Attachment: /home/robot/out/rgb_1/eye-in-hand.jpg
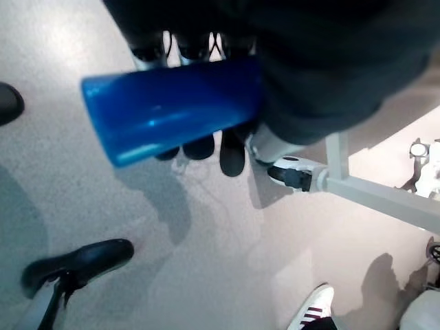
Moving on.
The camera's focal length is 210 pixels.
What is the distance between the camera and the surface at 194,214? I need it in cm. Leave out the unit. 55.8
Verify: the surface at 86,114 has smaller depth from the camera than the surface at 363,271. Yep
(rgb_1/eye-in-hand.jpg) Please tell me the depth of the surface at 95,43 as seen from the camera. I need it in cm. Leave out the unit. 37.8
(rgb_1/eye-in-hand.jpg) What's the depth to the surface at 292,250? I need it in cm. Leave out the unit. 77.1
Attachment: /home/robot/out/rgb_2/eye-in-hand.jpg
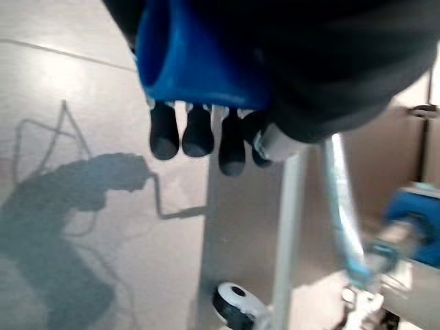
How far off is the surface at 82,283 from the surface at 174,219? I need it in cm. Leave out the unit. 21.0
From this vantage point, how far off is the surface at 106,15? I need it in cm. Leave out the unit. 37.4
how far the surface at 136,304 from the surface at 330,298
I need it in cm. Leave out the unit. 92.0
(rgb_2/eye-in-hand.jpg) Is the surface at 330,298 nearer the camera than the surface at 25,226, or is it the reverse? surface at 25,226
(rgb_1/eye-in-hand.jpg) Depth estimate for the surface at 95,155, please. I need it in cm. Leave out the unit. 42.1
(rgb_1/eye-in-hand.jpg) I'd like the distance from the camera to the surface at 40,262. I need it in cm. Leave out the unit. 42.2
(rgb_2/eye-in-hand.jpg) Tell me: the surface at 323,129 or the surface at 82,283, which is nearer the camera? surface at 323,129
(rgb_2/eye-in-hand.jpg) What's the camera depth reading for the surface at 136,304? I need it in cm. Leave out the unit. 49.2
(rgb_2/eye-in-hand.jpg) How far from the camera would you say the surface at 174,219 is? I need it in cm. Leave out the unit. 51.6
